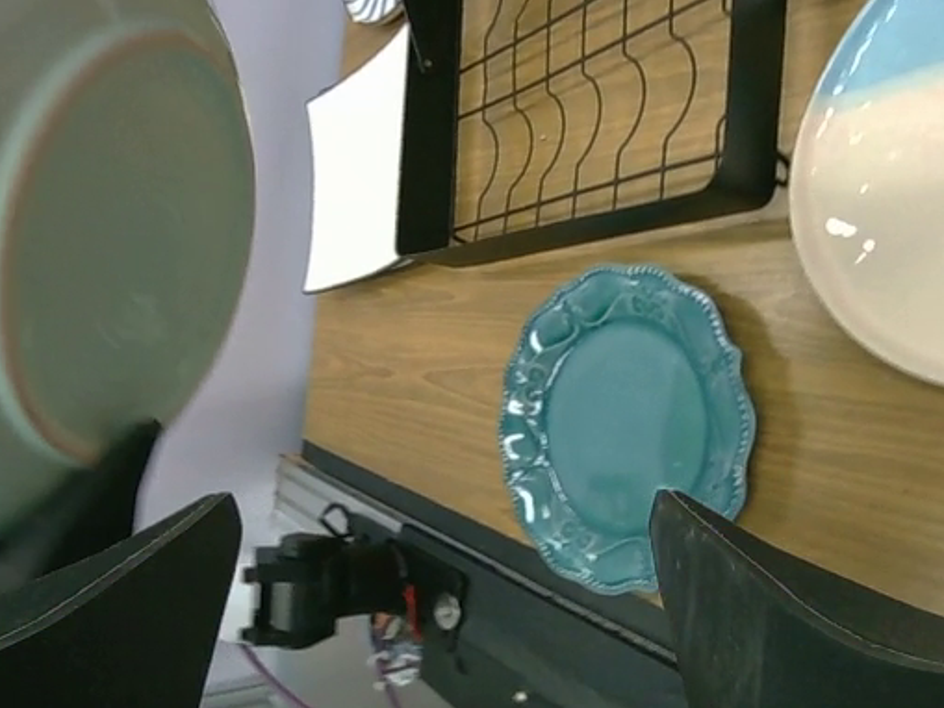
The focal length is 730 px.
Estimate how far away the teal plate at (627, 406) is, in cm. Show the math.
Physical span ≈ 19.7 cm
Edge pixels: (603, 267), (651, 588)
Span in pixels = sqrt((651 - 603)^2 + (588 - 267)^2) = 325 px
Distance = focal length * physical span / span in pixels = 730 * 19.7 / 325 = 44.2 cm
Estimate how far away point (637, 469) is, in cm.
45.4
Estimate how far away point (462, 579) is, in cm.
59.6
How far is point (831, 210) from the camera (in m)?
0.346
